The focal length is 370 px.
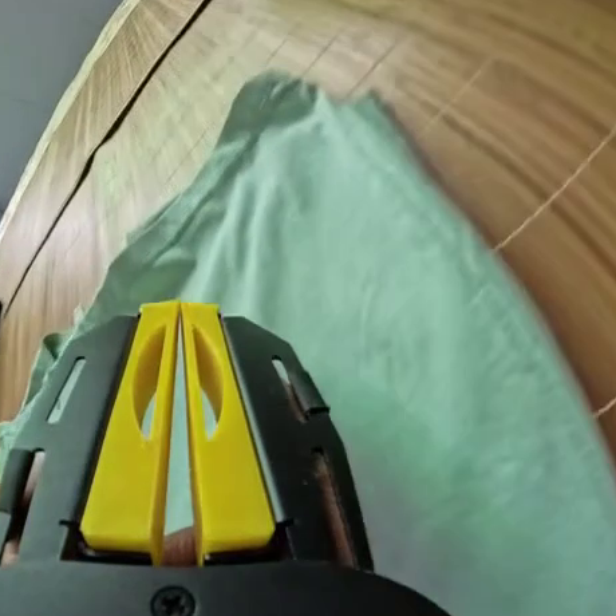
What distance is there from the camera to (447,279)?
157mm

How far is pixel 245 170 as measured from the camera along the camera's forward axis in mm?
272

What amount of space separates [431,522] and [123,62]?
1013mm

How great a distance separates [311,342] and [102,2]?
251.2 centimetres

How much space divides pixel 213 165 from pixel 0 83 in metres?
2.493

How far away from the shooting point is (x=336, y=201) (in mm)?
214

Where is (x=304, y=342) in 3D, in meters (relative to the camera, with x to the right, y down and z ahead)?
(-0.002, 0.018, 0.205)

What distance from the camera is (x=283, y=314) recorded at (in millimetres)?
220

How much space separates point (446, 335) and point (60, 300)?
0.568m

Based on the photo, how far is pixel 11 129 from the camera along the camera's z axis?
1.730m

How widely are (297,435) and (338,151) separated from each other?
0.186 m

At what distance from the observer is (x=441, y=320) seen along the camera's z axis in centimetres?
15.5

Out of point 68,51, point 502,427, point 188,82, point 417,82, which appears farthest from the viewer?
point 68,51

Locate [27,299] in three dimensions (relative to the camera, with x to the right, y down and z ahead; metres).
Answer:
(-0.597, -0.026, 0.641)

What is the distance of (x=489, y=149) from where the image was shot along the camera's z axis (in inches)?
7.37

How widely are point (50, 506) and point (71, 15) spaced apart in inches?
102.45

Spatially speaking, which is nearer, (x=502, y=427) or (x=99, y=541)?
(x=99, y=541)

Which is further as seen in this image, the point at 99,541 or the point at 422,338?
the point at 422,338

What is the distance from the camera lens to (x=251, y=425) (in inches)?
3.11

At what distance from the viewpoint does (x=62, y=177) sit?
74.9 centimetres

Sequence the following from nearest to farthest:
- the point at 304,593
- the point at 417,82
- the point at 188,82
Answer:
the point at 304,593, the point at 417,82, the point at 188,82

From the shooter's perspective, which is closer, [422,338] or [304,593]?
[304,593]

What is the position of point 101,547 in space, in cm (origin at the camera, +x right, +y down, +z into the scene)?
(-3.3, 4.3, 4.9)
